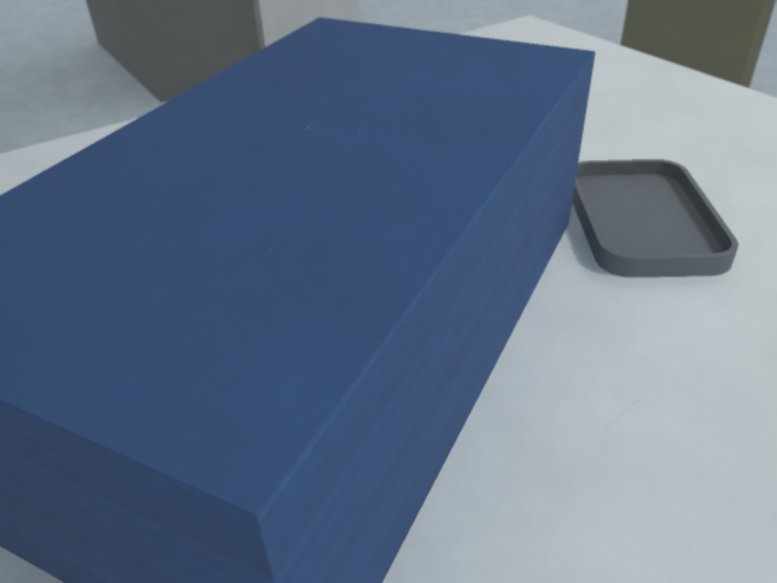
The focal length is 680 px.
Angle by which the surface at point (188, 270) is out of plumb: 90 deg
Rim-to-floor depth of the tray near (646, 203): 8 mm
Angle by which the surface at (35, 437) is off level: 90 deg
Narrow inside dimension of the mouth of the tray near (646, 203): 58 mm
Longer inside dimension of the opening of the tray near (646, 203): 88 mm
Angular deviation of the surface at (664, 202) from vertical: 90 deg
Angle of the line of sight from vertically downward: 52 deg
